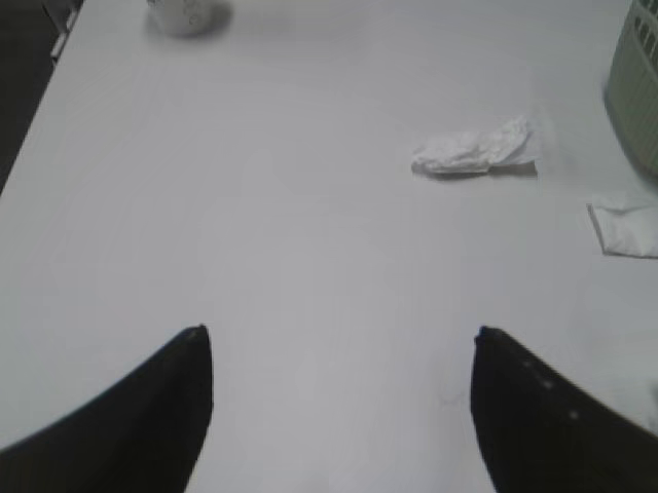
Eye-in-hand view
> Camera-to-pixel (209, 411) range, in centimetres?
roughly 11.7 centimetres
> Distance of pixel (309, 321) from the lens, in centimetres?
roughly 35.3 centimetres
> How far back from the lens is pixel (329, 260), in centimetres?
roughly 37.8 centimetres
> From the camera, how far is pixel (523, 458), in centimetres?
roughly 9.1 centimetres
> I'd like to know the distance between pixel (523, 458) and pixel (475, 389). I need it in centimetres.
roughly 2.4 centimetres
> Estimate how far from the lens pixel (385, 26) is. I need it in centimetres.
roughly 51.9 centimetres
